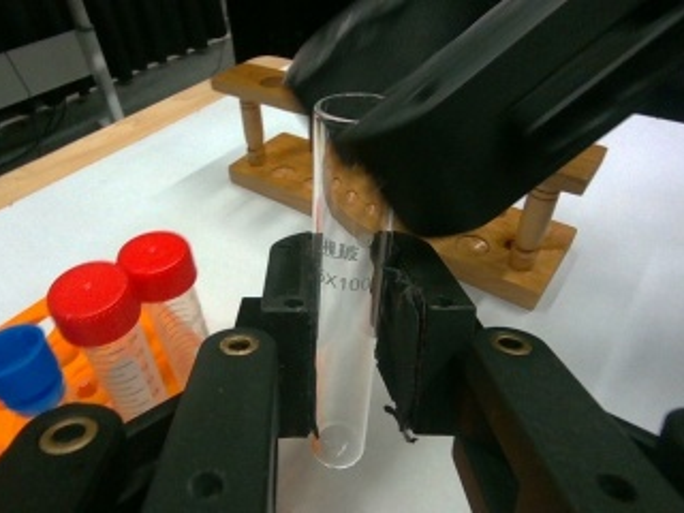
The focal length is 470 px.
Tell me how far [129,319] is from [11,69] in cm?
172.8

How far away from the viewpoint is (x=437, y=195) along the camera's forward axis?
0.066 metres

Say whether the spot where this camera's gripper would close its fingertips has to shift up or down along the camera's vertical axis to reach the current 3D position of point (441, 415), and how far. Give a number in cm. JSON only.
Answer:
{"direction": "down", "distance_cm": 2.0}

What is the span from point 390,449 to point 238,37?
1.489 metres

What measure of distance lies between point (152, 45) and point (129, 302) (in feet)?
7.985

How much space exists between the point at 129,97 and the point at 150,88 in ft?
0.386

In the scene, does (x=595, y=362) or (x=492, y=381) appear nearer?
(x=492, y=381)

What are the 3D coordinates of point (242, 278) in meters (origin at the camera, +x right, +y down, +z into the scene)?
(-0.063, 0.014, 0.288)

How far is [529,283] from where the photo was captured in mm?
263

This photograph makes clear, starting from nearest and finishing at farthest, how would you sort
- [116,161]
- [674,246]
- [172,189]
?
[674,246]
[172,189]
[116,161]

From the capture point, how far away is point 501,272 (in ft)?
0.885

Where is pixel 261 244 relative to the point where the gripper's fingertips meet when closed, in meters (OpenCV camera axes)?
(-0.055, -0.016, 0.198)

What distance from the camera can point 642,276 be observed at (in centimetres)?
28.7

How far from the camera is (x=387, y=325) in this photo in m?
0.089

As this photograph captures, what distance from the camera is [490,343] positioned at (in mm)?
73

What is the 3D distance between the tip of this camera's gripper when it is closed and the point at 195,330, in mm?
56

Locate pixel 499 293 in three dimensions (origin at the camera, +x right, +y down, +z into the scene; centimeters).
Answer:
(8.9, 2.1, 27.3)

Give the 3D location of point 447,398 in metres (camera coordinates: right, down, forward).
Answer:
(0.018, 0.024, 0.080)

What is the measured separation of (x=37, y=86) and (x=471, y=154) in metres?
1.837

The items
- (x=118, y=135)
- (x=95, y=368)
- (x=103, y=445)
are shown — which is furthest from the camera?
(x=118, y=135)

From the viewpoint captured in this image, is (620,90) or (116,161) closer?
(620,90)

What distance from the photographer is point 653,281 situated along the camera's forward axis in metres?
0.285

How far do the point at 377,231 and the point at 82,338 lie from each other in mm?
78

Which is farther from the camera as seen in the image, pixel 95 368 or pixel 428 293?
pixel 95 368

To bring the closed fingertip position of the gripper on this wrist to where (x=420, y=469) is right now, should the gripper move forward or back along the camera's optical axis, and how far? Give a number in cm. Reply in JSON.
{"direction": "forward", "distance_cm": 8.8}

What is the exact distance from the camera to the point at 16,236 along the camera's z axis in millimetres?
324

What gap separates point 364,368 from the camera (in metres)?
0.095
